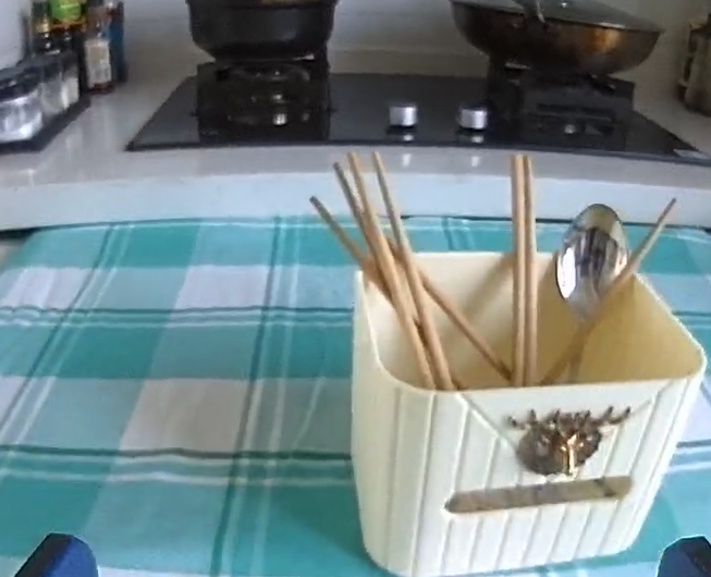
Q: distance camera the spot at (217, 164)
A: 27.8 in
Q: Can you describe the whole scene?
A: A cream holder with a deer-head ornament stands on a green and white checked cloth, holding wooden chopsticks and a shiny spoon. Behind it is a pale kitchen counter with a black stove and two dark pans on it. Bottles and jars stand at the left side of the counter.
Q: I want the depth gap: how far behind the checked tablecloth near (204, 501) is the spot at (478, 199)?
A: 13.4 in
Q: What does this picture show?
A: It shows a cream container of chopsticks and a spoon on a checked cloth, with a stove behind it.
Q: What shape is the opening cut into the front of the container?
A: It is a long, narrow slot with rounded ends.
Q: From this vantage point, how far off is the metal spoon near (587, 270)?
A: 14.5 in
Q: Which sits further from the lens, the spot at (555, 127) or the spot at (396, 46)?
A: The spot at (396, 46)
